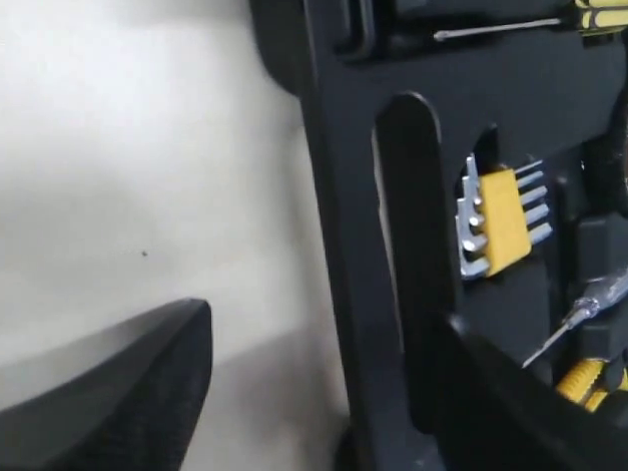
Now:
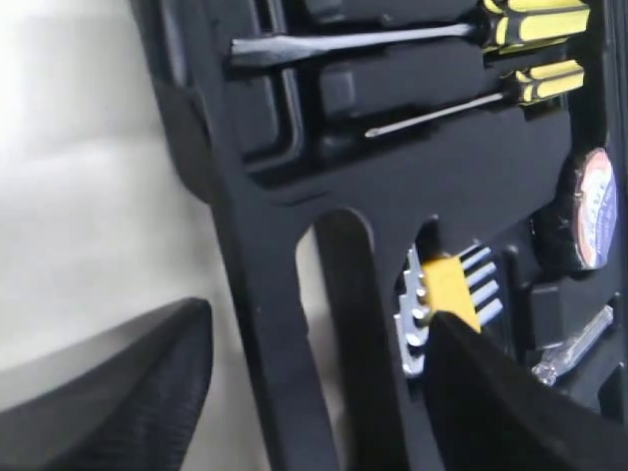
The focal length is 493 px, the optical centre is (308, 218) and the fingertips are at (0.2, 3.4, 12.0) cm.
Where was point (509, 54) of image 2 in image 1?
out of view
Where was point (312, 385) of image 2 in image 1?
[379, 248]
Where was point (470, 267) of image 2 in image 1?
[523, 186]
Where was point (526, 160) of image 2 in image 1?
[582, 87]
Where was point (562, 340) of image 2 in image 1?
[606, 274]
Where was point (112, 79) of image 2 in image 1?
out of view
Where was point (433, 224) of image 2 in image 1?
[493, 133]
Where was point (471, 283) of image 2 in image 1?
[524, 201]
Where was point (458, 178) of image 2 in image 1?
[518, 91]
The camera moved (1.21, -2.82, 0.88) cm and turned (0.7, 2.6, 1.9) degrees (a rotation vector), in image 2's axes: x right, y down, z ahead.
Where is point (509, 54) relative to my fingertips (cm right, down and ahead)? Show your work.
Match in image 1: out of view, so can't triangulate
Estimated depth ≈ 18.5 cm
Right of the camera ≈ 7.4 cm
Down from the camera ≈ -6.1 cm
Offset = (right, down, depth) − fingertips = (7.4, -6.1, 18.5) − (0.2, 3.4, 12.0) = (7.2, -9.5, 6.5) cm
Would the fingertips close on that exact spot? no
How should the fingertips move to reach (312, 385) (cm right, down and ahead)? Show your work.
Match in image 1: (379, 248)
Lens distortion: small
Without the rotation = (379, 248) rotated by (-0.7, -2.6, -1.9) degrees = (357, 252)
Shift in y = 252 − 385 = -133 px
Pixels from centre = 252 − 218 = 34 px
Depth = (focal length × move down − pixels from centre × move ahead) / shift = (493 × (-2.82) − 34 × 0.88) / (-133) = (-1390.26 − 29.92) / (-133) = -1420.18 / (-133) = 10.7 cm
Right of the camera = (x − centre x) × depth / focal length = (312 − 308) × 10.7 / 493 = 0.1 cm
Down from the camera = (y − centre y) × depth / focal length = (385 − 218) × 10.7 / 493 = 3.6 cm
Offset = (right, down, depth) − fingertips = (0.1, 3.6, 10.7) − (0.2, 3.4, 12.0) = (-0.1, 0.2, -1.3) cm
Would the fingertips close on that exact spot? yes
